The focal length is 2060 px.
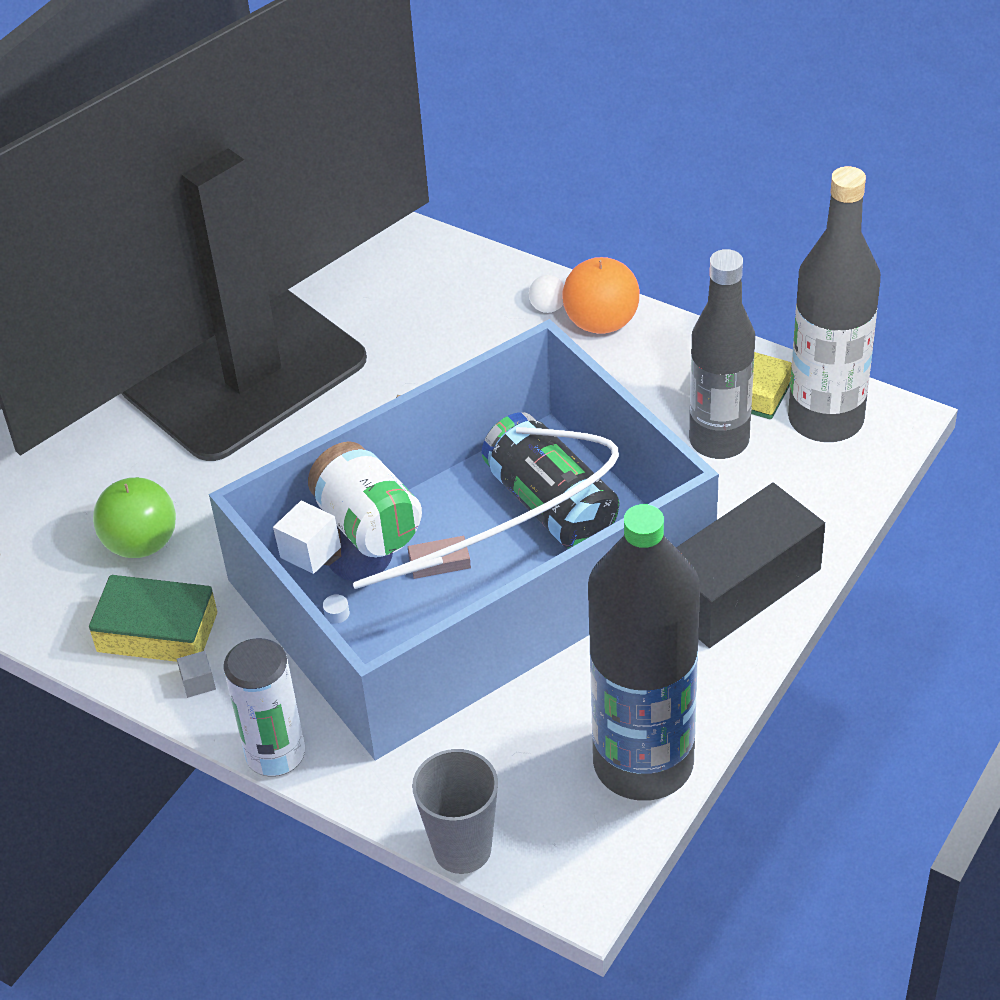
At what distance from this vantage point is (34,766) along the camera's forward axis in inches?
95.47

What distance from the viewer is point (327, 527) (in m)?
1.829

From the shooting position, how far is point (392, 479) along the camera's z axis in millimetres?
1845

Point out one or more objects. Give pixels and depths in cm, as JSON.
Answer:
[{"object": "can", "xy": [264, 706], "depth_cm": 171.6}, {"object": "box", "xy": [752, 559], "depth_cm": 184.6}]

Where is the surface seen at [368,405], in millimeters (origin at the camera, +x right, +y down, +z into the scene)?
(-134, -96, 2099)

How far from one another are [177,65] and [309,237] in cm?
29.2

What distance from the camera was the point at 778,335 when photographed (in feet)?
10.790

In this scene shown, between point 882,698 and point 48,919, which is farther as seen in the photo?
point 882,698

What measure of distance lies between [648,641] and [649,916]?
107.3 cm

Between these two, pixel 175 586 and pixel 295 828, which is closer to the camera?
pixel 175 586

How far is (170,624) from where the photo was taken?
6.126ft

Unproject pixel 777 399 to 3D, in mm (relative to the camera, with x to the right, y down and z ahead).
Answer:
(277, -100, 2052)

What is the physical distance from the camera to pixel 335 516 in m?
1.849

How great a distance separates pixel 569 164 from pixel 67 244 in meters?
1.850

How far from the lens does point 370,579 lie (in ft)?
5.904

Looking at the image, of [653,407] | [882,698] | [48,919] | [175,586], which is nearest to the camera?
[175,586]

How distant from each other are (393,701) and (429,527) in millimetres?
262

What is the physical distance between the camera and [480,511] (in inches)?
78.30
